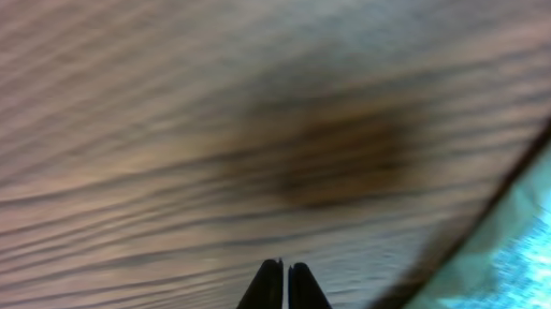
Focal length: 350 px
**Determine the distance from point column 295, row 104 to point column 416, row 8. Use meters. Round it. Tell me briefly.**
Measured in 3D, the distance from point column 295, row 104 to point column 416, row 8 is 0.05 metres.

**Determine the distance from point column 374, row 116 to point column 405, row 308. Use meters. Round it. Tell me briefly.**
Measured in 3D, the distance from point column 374, row 116 to point column 405, row 308 is 0.07 metres.

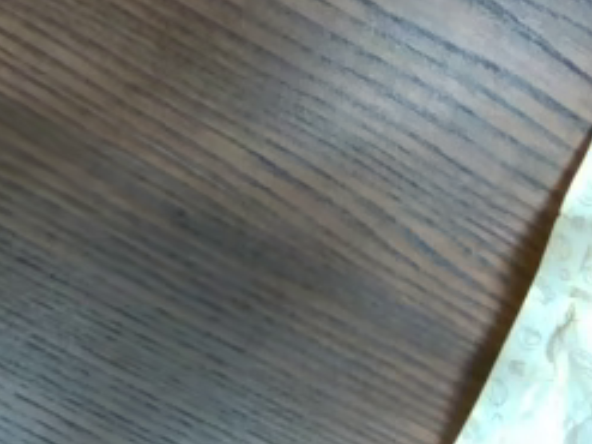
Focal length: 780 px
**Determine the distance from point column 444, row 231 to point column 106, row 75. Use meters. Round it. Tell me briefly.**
Measured in 3D, the distance from point column 444, row 231 to point column 106, row 75 is 0.09 metres.

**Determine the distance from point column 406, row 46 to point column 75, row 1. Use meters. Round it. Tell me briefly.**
Measured in 3D, the distance from point column 406, row 46 to point column 75, row 1 is 0.08 metres.

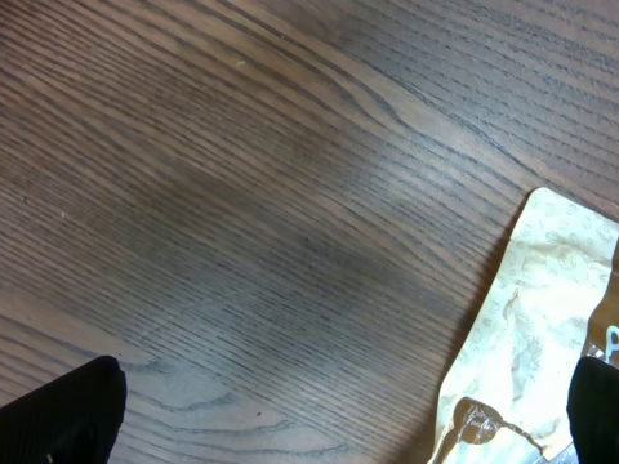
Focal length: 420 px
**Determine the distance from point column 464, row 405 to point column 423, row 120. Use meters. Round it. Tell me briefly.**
Measured in 3D, the distance from point column 464, row 405 to point column 423, row 120 is 0.13 metres.

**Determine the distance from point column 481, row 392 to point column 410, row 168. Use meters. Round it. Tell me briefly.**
Measured in 3D, the distance from point column 481, row 392 to point column 410, row 168 is 0.11 metres.

